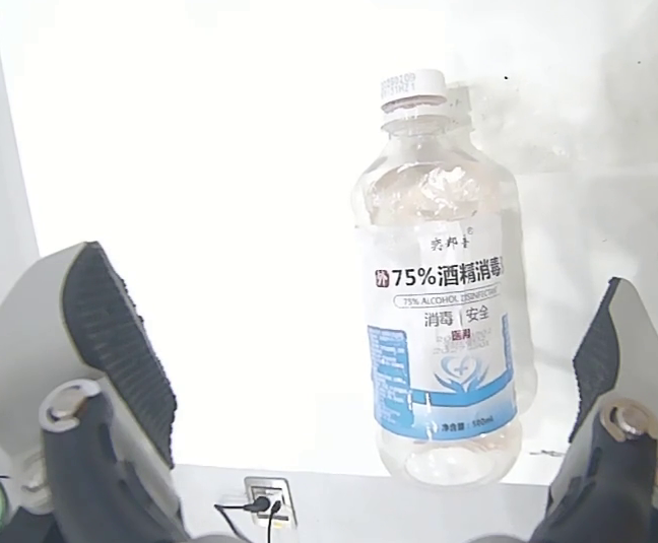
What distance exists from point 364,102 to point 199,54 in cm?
11.1

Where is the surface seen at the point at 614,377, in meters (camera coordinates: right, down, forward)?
(0.058, 0.022, 0.095)

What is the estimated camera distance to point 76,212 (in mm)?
354

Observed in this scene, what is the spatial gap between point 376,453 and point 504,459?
0.095m

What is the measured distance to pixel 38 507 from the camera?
0.281 ft

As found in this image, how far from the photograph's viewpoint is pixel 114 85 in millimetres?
322

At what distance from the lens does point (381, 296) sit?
202mm

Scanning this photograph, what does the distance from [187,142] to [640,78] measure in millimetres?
247

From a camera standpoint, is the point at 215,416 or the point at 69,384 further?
the point at 215,416

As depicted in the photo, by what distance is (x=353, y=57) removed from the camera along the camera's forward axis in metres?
0.250

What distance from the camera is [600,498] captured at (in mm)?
71

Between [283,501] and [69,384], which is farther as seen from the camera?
[283,501]

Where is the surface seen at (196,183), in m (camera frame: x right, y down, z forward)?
(-0.082, -0.055, 0.305)

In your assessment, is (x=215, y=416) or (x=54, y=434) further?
(x=215, y=416)

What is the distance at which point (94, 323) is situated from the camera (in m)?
0.106

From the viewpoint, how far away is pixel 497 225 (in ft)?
0.635

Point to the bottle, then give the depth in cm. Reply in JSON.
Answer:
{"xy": [440, 288], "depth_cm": 19.0}

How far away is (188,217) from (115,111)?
90mm
